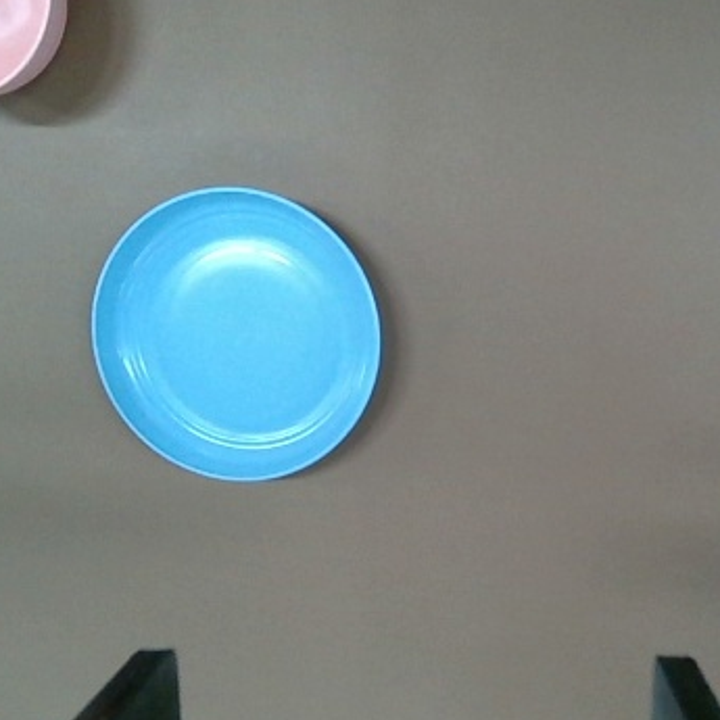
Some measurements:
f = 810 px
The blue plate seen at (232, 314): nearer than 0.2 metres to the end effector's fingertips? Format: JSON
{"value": false}
